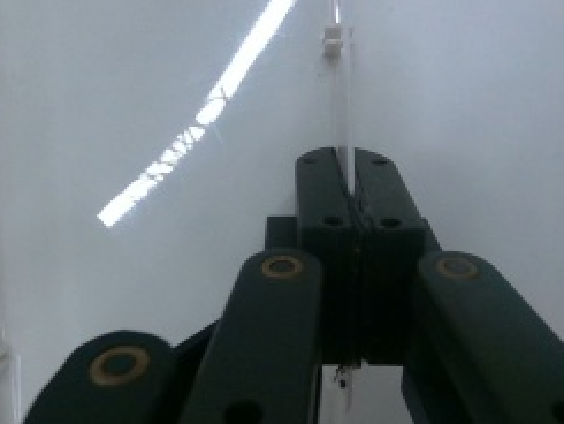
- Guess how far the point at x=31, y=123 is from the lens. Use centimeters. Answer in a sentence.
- The point at x=31, y=123 has a depth from the camera of 14.9 centimeters.
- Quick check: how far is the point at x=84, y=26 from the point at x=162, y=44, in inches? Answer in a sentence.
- The actual distance between the point at x=84, y=26 and the point at x=162, y=44 is close to 0.9 inches.
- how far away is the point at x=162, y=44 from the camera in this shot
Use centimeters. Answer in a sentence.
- The distance between the lens and the point at x=162, y=44 is 14.1 centimeters.
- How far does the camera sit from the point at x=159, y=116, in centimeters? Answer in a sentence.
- The point at x=159, y=116 is at a depth of 14.6 centimeters.
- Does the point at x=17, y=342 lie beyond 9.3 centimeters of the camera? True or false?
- True.
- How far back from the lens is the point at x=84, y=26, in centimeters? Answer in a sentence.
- Relative to the camera, the point at x=84, y=26 sits at a depth of 14.2 centimeters.
